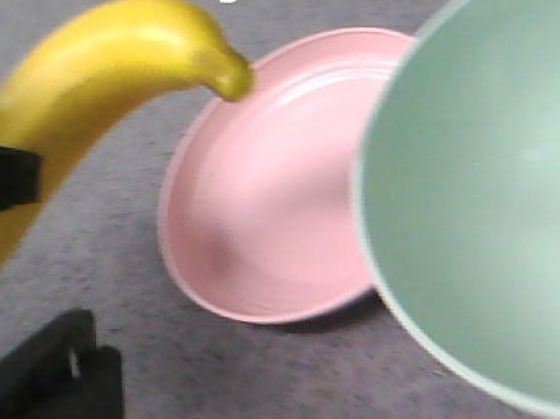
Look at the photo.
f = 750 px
Prompt: Which side of the banana is its near side to the gripper, left or right, as the camera sees it?
Response: right

Prompt: For someone facing the lens head-on, which arm, right or left, could reach the banana without crossing their body?
Response: right

